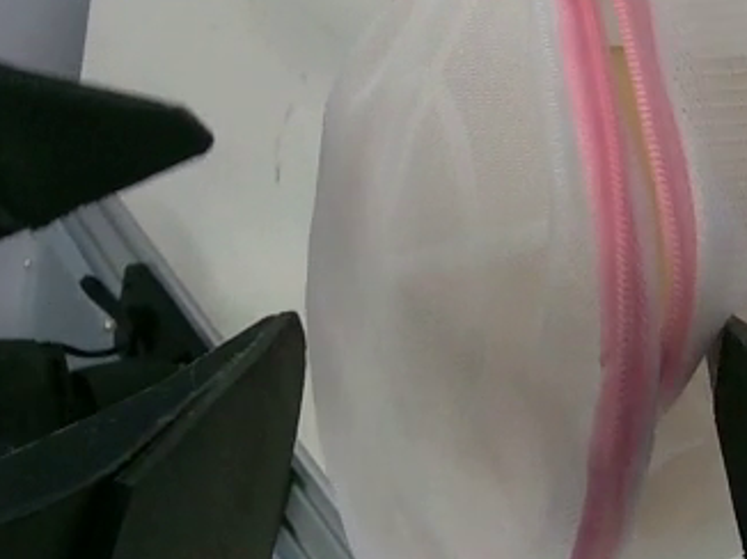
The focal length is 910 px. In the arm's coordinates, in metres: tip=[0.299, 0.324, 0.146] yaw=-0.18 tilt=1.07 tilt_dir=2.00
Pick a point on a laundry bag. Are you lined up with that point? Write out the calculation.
Laundry bag: pixel (619, 129)
Spot straight below the gripper: (501, 303)
Error right in the image ≈ 0.022 m
Error up in the image ≈ 0.029 m
Image right, in the arm's axes = (cos(yaw), sin(yaw)) = (cos(-0.18), sin(-0.18)) = (0.984, -0.179)
Image up, in the arm's axes = (-sin(yaw), cos(yaw)) = (0.179, 0.984)
Move = error right · image right + error up · image up = 0.022 · (0.984, -0.179) + 0.029 · (0.179, 0.984) = (0.027, 0.025) m
Goal = tip + move = (0.299, 0.324) + (0.027, 0.025) = (0.326, 0.349) m
Length of the move = √(0.027² + 0.025²) = 0.037 m
Lined up (within 0.02 m)? 0.037 ≥ 0.02, so no
